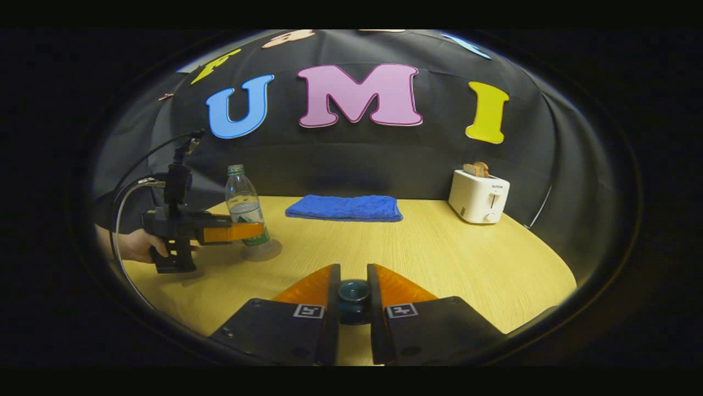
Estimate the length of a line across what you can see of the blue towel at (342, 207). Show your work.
Real size ≈ 36.3 cm
Edge pixels: (289, 207), (397, 208)
Apparent size = √((397 − 289)² + (208 − 207)²) = 108 px
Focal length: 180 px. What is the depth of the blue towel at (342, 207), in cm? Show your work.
Depth = focal length × real size ÷ apparent size = 180 × 36.3 ÷ 108 = 60.5 cm
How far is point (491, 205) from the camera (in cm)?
42.2
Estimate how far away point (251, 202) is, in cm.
28.3
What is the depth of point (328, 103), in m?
0.48
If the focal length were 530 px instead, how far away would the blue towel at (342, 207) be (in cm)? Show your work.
Depth = focal length × real size ÷ apparent size = 530 × 36.3 ÷ 108 = 178.1 cm
